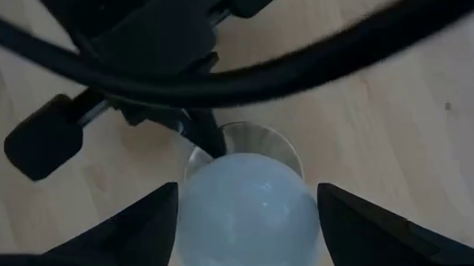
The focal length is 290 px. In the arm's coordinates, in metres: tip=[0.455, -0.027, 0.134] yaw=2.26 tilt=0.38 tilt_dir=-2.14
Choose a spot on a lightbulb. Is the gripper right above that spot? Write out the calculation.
Lightbulb: at (246, 213)
Spot straight below the gripper: (247, 190)
Offset right in the image ≈ 0.000 m
Offset up in the image ≈ -0.008 m
Image right, in the arm's axes = (cos(yaw), sin(yaw)) = (cos(2.26), sin(2.26)) = (-0.636, 0.772)
Image up, in the arm's axes = (-sin(yaw), cos(yaw)) = (-0.772, -0.636)
Move = offset right × image right + offset up × image up = 0.000 × (-0.636, 0.772) + (-0.008) × (-0.772, -0.636) = (0.006, 0.005) m
Target = tip + move = (0.455, -0.027) + (0.006, 0.005) = (0.461, -0.022) m
Distance to move = √(0.006² + 0.005²) = 0.008 m
Lined up (within 0.02 m)? 0.008 < 0.02, so yes
